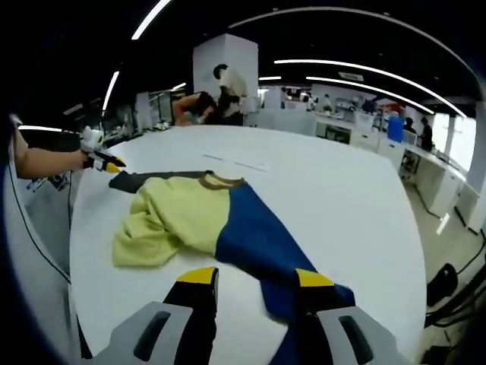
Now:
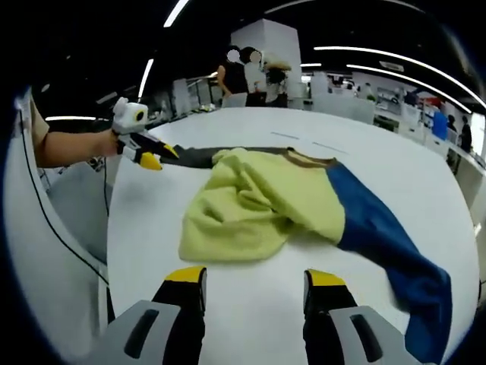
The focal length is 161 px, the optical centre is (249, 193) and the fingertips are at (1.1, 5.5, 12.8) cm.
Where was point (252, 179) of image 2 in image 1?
[152, 206]
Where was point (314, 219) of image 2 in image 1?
[190, 236]
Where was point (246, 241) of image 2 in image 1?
[148, 252]
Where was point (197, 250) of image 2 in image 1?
[119, 258]
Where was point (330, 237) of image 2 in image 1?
[206, 251]
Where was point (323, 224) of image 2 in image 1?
[198, 240]
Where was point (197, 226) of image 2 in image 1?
[119, 240]
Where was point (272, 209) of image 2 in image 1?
[165, 229]
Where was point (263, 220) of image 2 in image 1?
[159, 237]
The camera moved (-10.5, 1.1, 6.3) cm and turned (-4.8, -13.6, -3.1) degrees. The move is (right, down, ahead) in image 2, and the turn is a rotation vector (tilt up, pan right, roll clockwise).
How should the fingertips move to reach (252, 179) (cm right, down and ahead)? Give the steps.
Match in image 1: (152, 206)
Lens distortion: too large to triangulate
Estimated depth ≈ 20.0 cm
Right of the camera = (x − centre x) × depth ÷ focal length = (252 − 249) × 20.0 ÷ 161 = 0.4 cm
Down from the camera = (y − centre y) × depth ÷ focal length = (179 − 193) × 20.0 ÷ 161 = -1.7 cm
From the fingertips = (right, down, depth) − fingertips = (0.4, -1.7, 20.0) − (1.1, 5.5, 12.8) = (-0.7, -7.2, 7.2) cm
If I closed now, would that point be between the fingertips? no
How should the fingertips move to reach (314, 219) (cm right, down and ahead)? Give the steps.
Match in image 1: (190, 236)
Lens distortion: too large to triangulate
Estimated depth ≈ 16.4 cm
Right of the camera ≈ 7.0 cm
Down from the camera ≈ 2.8 cm
From the fingertips = (right, down, depth) − fingertips = (7.0, 2.8, 16.4) − (1.1, 5.5, 12.8) = (5.9, -2.7, 3.6) cm
If I closed now, would that point be between the fingertips? no
